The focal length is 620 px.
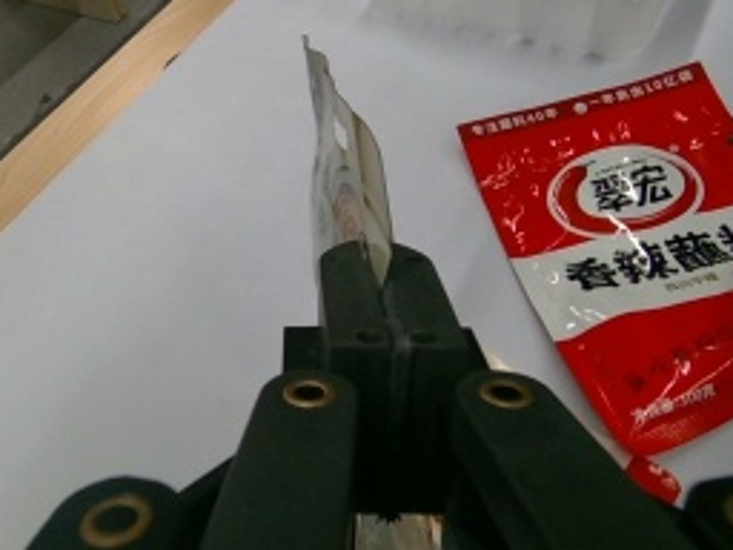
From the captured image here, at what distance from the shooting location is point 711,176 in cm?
37.4

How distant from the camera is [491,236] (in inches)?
14.54

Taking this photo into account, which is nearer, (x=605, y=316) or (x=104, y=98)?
(x=605, y=316)

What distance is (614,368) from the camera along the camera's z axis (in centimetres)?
30.2

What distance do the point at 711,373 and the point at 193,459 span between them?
9.68 inches

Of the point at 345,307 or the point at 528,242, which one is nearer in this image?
the point at 345,307

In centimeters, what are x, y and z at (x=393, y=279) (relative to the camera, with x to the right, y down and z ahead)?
(0.4, 0.1, 11.0)

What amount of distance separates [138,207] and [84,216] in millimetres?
40

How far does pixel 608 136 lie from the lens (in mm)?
396

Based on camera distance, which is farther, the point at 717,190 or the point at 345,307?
the point at 717,190

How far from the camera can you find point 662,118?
0.397 m

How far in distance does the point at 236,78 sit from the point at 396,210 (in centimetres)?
18.8

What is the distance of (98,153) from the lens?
0.445 meters

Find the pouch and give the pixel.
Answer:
(350, 187)

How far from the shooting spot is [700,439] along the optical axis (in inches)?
11.67

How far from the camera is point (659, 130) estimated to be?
0.393 m

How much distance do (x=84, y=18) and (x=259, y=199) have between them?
1588 mm

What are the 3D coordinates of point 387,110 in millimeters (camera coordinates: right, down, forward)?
(14, -116, 438)
